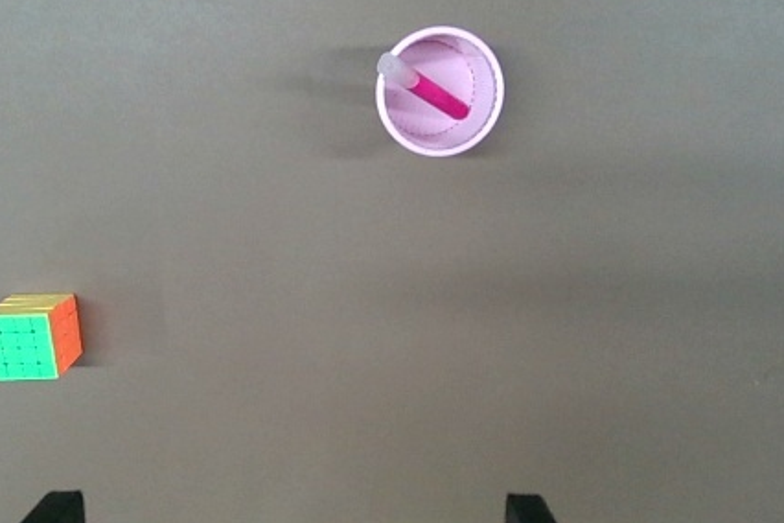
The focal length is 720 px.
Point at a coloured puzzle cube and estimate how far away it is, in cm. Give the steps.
Position in the image: (30, 332)
Edges: (29, 294), (34, 379)
Span in pixels = √((34 − 29)² + (379 − 294)²) = 85 px
Real span ≈ 7.5 cm
Distance = focal length × real span ÷ span in pixels = 720 × 7.5 ÷ 85 = 63.5 cm
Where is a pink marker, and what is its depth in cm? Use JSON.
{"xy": [394, 70], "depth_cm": 50.0}
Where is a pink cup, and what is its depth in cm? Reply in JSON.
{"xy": [451, 56], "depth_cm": 56.5}
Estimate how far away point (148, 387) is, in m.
0.670
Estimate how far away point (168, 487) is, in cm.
69.7
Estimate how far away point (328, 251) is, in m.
0.630
